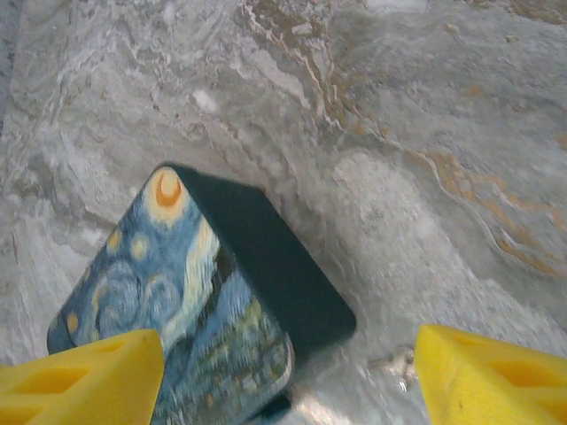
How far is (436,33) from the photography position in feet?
0.62

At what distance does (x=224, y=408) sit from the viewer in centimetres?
15.1

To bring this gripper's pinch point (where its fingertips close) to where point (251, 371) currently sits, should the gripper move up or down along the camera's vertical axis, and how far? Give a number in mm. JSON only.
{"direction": "down", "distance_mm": 31}

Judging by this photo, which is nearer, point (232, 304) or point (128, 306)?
point (232, 304)

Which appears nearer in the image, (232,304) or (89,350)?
(89,350)

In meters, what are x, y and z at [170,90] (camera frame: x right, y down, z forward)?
(-0.103, -0.110, 0.311)

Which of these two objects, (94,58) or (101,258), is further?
(94,58)

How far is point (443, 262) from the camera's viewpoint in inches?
7.00

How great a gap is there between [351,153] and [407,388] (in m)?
0.14

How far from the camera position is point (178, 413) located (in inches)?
6.54

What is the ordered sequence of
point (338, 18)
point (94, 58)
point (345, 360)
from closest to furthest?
1. point (345, 360)
2. point (338, 18)
3. point (94, 58)

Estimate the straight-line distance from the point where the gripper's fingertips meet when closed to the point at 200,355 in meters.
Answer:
0.09

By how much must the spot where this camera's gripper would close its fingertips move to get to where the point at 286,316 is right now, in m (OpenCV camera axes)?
(0.000, 0.009, 0.055)

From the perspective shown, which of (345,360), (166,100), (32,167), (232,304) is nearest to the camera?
(232,304)

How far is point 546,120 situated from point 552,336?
98mm

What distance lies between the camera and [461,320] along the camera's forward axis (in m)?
0.17

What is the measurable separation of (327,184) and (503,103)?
102 millimetres

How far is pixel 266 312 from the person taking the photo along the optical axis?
0.472 feet

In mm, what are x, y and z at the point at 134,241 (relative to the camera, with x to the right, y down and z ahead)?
(-86, 16, 197)

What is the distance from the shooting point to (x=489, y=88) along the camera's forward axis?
0.17 m

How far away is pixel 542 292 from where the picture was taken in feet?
0.51

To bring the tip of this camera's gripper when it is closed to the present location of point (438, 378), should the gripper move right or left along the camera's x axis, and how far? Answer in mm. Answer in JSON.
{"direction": "right", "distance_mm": 35}

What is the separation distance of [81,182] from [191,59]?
195mm

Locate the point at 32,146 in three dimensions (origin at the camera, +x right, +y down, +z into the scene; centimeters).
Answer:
(-33.9, -8.9, 46.1)

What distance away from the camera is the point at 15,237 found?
1.521 feet

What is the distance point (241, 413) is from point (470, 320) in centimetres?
11.7
